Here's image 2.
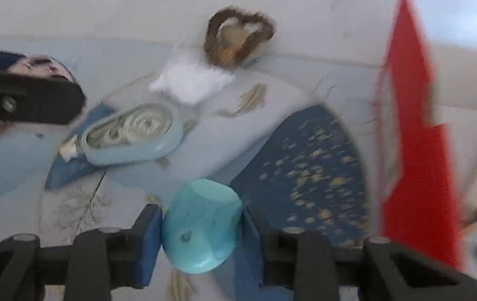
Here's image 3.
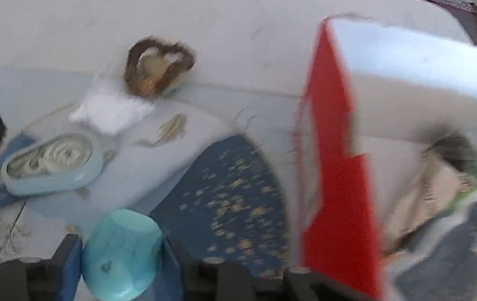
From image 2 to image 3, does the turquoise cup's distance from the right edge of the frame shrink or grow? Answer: grow
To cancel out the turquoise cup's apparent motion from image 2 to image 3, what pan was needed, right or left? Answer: left
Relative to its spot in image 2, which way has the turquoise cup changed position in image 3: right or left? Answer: left
